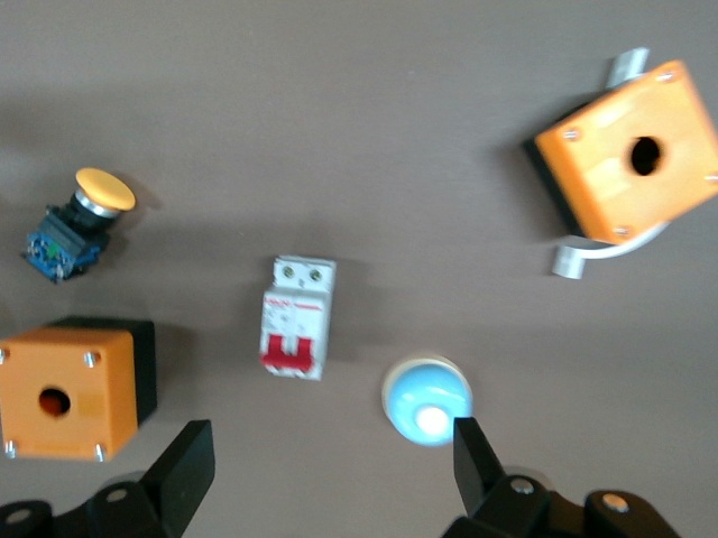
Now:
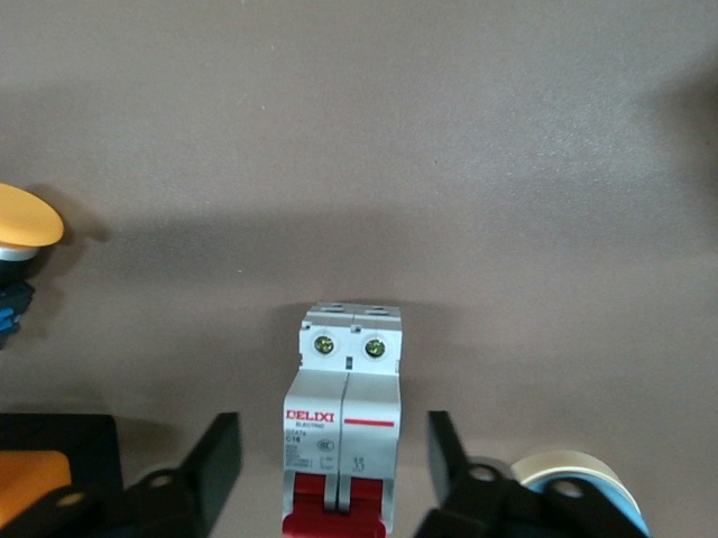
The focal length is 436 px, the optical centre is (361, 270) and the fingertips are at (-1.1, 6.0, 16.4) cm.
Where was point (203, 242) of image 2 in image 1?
[220, 215]
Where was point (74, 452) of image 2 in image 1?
[136, 333]
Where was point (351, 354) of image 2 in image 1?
[303, 278]
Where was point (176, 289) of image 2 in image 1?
[201, 243]
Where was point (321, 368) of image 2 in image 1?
[285, 284]
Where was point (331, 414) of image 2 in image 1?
[288, 301]
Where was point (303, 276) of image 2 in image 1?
[279, 238]
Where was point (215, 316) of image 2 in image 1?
[224, 260]
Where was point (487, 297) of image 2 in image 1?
[386, 258]
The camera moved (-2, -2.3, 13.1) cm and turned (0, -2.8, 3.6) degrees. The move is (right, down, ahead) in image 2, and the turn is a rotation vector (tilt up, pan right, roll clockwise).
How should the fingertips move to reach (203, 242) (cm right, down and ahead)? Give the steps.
Same point in image 1: (220, 215)
Lens distortion: small
Without the rotation = (220, 215) rotated by (0, 2.8, -3.6) degrees = (240, 224)
Shift in x = 240 - 203 = 37 px
Pixels from centre = 240 - 361 = -121 px
Depth = (focal length * move right - pixels from centre * move ahead) / shift = (436 * (-2) - (-121) * 13.1) / 37 = (-872 - (-1585.1)) / 37 = 713.1 / 37 = 19.3 cm
Right of the camera = (x - centre x) * depth / focal length = (203 - 361) * 19.3 / 436 = -7.0 cm
Down from the camera = (y - centre y) * depth / focal length = (242 - 270) * 19.3 / 436 = -1.2 cm
Offset = (right, down, depth) - fingertips = (-7.0, -1.2, 19.3) - (-1.1, 6.0, 16.4) = (-5.9, -7.2, 2.9) cm
Between the fingers? no
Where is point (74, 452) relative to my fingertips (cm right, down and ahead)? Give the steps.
Same point in image 1: (136, 333)
Lens distortion: small
Without the rotation = (136, 333) rotated by (0, 2.8, -3.6) degrees = (167, 345)
Shift in y = 345 - 452 = -107 px
Pixels from centre = 345 - 270 = 75 px
Depth = (focal length * move down - pixels from centre * move ahead) / shift = (436 * (-2.3) - 75 * 13.1) / (-107) = (-1002.8 - 982.5) / (-107) = -1985.3 / (-107) = 18.6 cm
Right of the camera ~ -12.5 cm
Down from the camera ~ 7.8 cm
Offset = (right, down, depth) - fingertips = (-12.5, 7.8, 18.6) - (-1.1, 6.0, 16.4) = (-11.4, 1.8, 2.2) cm
Between the fingers? no
